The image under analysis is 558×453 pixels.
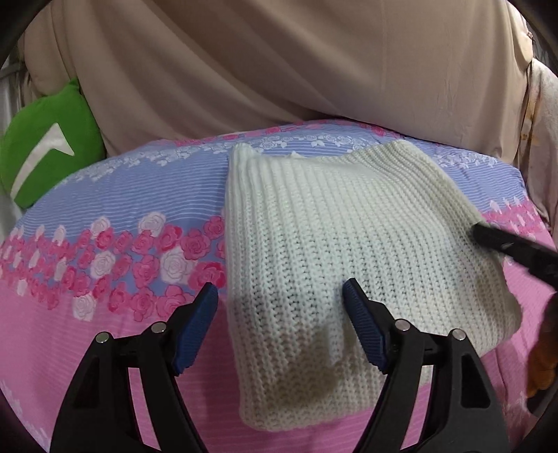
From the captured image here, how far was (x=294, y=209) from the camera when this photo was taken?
0.459ft

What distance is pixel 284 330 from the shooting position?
3.96 inches

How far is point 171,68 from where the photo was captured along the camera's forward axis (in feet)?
0.887

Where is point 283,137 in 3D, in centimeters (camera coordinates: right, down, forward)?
(0.7, -14.5, 32.0)

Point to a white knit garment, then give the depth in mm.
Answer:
[331, 216], 140 mm

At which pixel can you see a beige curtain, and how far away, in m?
(279,70), 0.296 m

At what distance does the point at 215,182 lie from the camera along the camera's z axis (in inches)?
9.99

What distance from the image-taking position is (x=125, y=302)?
150 millimetres

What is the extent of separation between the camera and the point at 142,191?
0.788ft

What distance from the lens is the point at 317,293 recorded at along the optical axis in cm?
10.8

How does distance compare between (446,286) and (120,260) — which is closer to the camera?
(446,286)

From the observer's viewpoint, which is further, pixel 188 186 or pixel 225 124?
pixel 225 124

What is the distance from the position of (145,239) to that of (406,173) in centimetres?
27.8

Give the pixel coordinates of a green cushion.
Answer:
(48, 149)

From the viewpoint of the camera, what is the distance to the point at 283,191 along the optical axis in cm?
15.1

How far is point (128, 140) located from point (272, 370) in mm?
520

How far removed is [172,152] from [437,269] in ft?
1.190

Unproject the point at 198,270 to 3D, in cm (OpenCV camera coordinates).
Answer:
(-7.1, 3.9, 18.0)

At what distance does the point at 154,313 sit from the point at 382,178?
0.238 m

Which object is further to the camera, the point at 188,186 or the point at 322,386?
the point at 188,186
